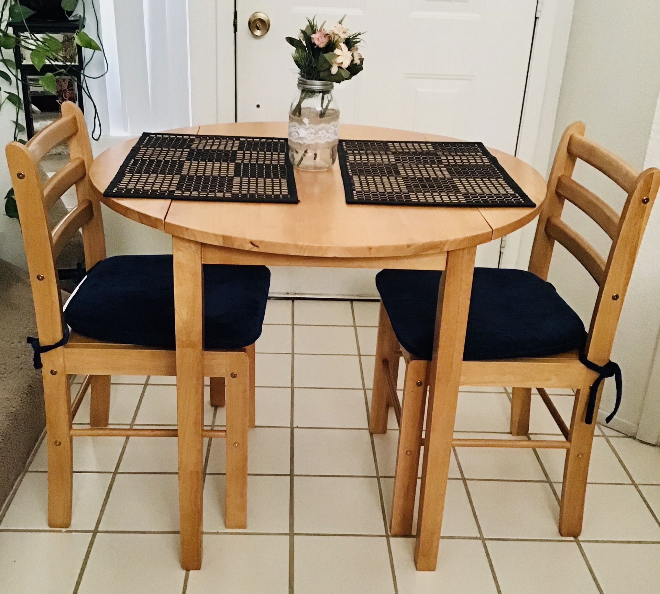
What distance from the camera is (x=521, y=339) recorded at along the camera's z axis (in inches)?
61.3

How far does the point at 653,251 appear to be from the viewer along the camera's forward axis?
6.61ft

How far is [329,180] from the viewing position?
1645 mm

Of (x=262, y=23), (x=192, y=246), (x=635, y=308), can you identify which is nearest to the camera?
(x=192, y=246)

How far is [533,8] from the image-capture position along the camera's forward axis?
2.49 metres

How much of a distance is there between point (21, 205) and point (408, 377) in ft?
2.80

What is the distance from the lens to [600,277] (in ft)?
5.08

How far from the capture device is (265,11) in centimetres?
246

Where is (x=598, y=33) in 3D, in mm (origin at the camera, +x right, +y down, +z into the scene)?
(867, -852, 2332)

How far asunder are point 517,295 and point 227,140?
83cm

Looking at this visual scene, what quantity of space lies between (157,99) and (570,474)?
189cm

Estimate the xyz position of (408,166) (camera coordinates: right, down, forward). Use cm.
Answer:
(19, -32, 175)

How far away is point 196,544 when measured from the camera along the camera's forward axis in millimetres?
1608

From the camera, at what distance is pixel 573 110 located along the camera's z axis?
2.49 m

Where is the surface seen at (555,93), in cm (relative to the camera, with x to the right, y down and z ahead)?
(81, -73, 260)

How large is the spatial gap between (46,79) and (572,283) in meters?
1.86

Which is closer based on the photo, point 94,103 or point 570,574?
point 570,574

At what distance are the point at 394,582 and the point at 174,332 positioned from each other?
74 cm

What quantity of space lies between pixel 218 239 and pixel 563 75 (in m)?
1.76

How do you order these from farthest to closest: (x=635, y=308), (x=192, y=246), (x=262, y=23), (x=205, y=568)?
(x=262, y=23)
(x=635, y=308)
(x=205, y=568)
(x=192, y=246)

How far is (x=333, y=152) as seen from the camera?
5.60 ft

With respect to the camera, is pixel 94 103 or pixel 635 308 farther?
pixel 94 103

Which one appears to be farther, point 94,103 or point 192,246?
point 94,103
